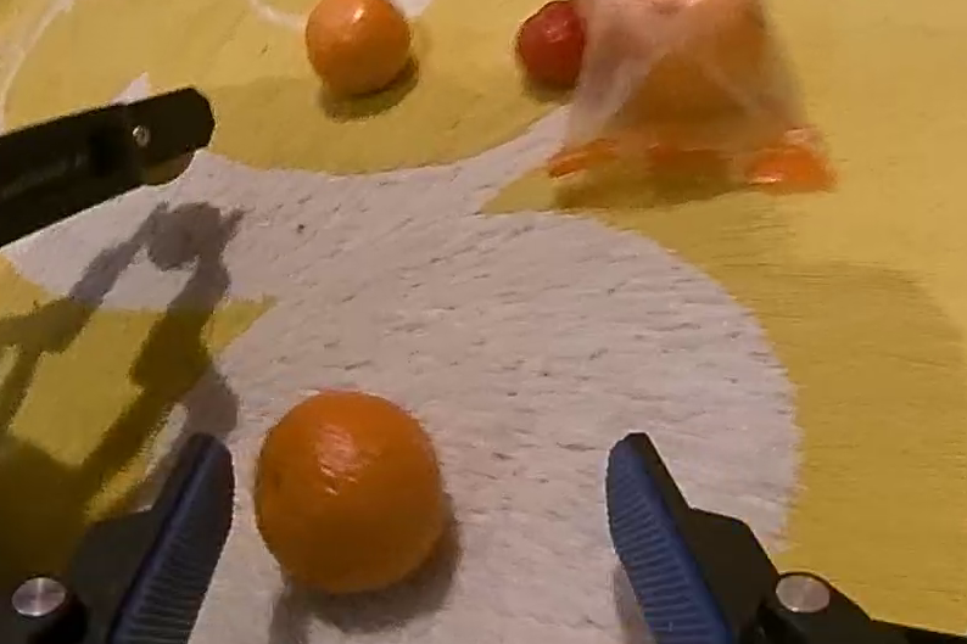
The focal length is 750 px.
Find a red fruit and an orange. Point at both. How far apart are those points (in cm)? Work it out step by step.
Red fruit: pixel (552, 32), depth ≈ 22.0 cm
Orange: pixel (348, 498), depth ≈ 12.7 cm
Difference in the image plane ≈ 12.4 cm
Depth difference = 22.0 − 12.7 = 9.3 cm
Straight-line distance = √(difference in the image plane² + depth difference²) = √(12.4² + 9.3²) = 15.5 cm
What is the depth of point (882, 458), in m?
0.13
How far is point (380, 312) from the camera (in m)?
0.19
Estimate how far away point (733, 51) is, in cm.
17.4
